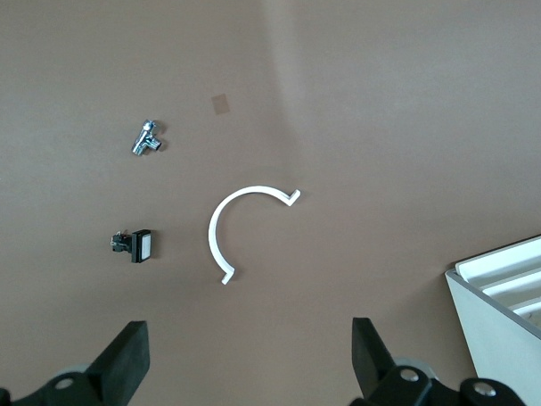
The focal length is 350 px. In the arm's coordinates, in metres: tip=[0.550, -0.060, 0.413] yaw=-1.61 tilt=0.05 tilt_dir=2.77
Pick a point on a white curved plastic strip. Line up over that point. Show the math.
White curved plastic strip: at (287, 200)
Going straight down, the gripper lands at: (271, 199)
Gap right in the image: about 0.027 m
Gap up in the image: about 0.000 m
Image right, in the arm's axes = (cos(yaw), sin(yaw)) = (cos(-1.61), sin(-1.61)) = (-0.039, -0.999)
Image up, in the arm's axes = (-sin(yaw), cos(yaw)) = (0.999, -0.039)
Move = gap right * image right + gap up * image up = 0.027 * (-0.039, -0.999) + 0.000 * (0.999, -0.039) = (-0.001, -0.027) m
Target = tip + move = (0.550, -0.060) + (-0.001, -0.027) = (0.549, -0.087) m
Distance to move = sqrt((-0.001)^2 + (-0.027)^2) = 0.027 m
Already lined up (within 0.02 m)? 0.027 >= 0.02, so no
